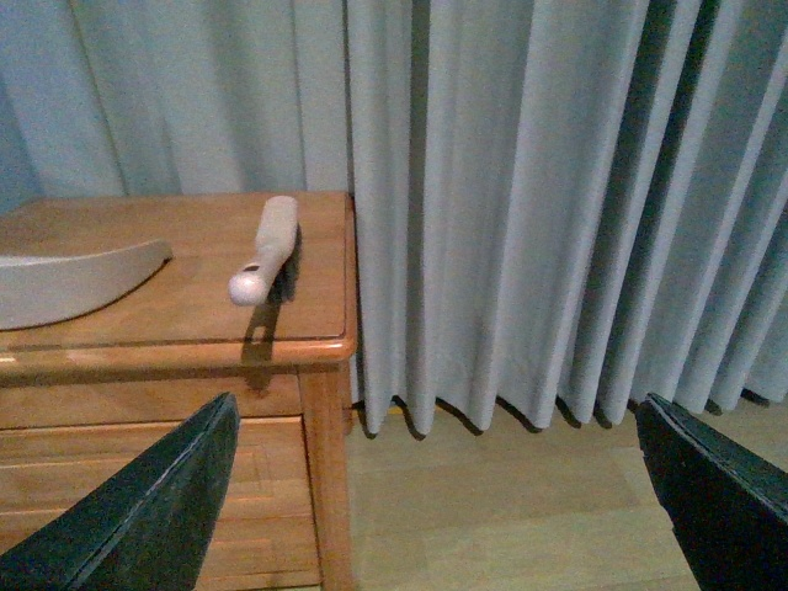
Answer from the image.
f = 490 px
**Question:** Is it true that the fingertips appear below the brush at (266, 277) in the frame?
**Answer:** yes

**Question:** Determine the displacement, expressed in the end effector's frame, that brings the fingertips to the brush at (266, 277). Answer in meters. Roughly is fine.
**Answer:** left: 0.09 meters / down: 0.08 meters / forward: 0.22 meters

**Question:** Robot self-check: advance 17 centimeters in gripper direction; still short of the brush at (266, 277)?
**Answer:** yes

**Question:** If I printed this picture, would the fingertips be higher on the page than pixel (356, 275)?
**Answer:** no

